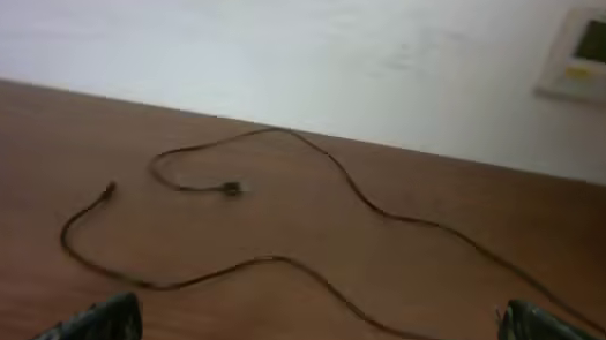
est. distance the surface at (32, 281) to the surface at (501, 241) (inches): 18
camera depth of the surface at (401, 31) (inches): 22
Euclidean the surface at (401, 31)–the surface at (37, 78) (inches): 23
